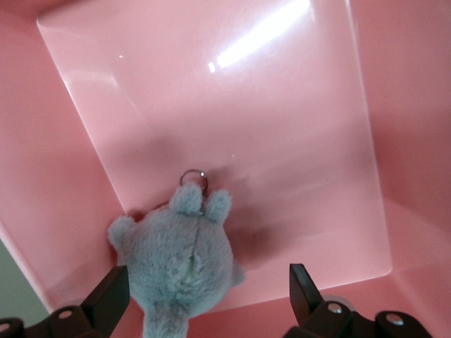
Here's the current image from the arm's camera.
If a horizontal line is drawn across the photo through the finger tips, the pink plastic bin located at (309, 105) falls above it.
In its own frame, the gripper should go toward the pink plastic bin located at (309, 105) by 7.4 centimeters right and 10.3 centimeters up.
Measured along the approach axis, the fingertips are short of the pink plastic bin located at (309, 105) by 5.5 centimeters.
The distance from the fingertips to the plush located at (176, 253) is 3.2 centimeters.
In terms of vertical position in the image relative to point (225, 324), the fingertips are further up.
